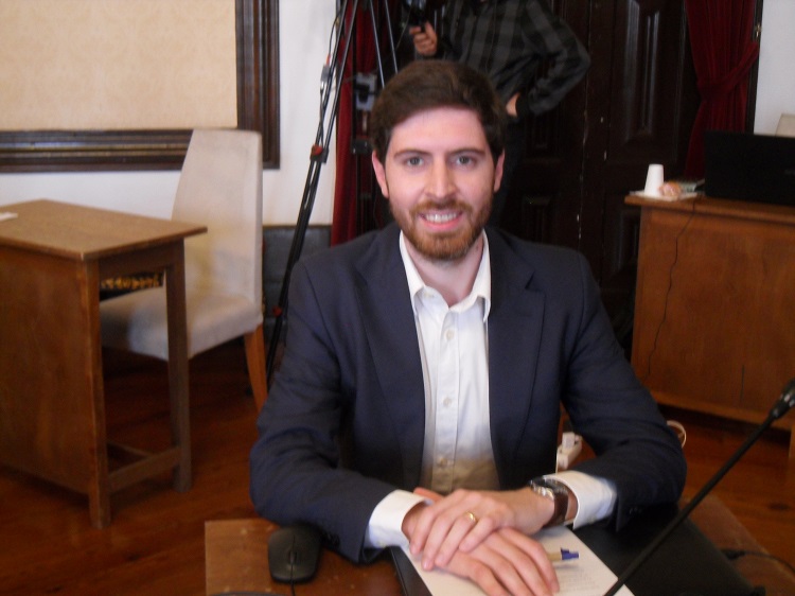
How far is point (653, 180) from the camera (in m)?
3.95
